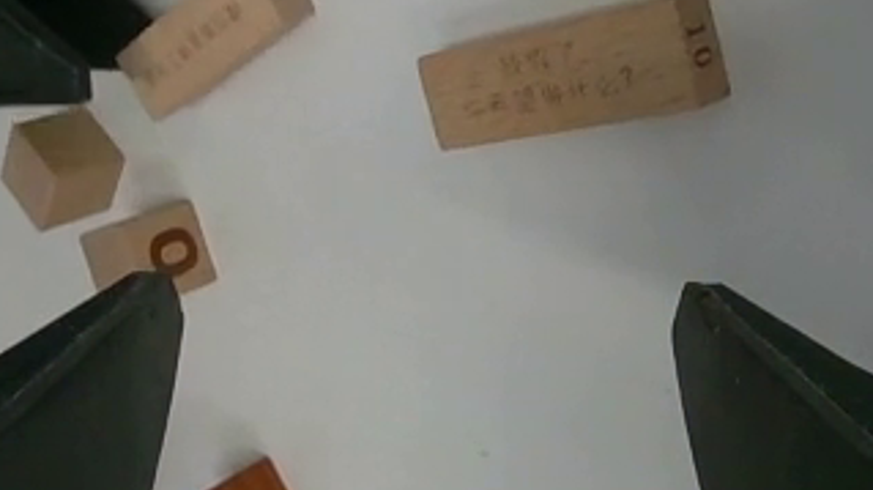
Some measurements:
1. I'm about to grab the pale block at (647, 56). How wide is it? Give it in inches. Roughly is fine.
~1 in
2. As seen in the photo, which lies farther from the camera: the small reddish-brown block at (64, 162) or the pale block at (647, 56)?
the small reddish-brown block
